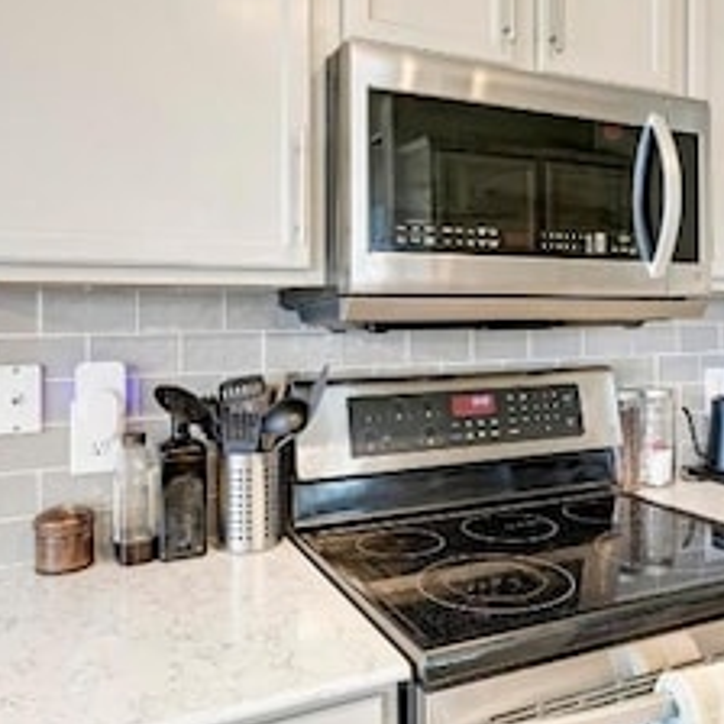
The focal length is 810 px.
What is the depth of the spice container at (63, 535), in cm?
137.7
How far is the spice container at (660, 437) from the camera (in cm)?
191.9
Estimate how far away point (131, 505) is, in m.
1.435
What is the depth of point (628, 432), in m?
1.939
